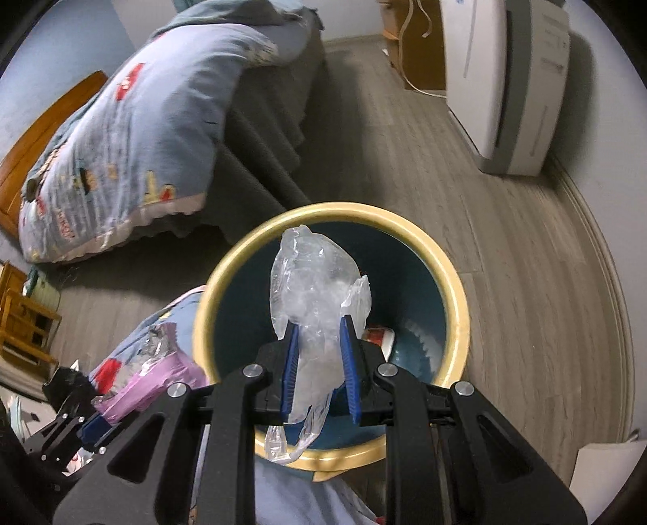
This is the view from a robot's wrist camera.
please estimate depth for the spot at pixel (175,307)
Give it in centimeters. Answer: approx. 28.7 centimeters
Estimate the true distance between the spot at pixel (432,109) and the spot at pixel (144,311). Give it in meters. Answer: approx. 1.258 meters
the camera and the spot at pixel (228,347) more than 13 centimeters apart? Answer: yes
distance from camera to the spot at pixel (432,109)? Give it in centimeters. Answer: approx. 77.7 centimeters
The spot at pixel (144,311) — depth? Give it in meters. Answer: approx. 0.615 meters
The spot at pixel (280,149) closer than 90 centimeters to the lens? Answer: yes
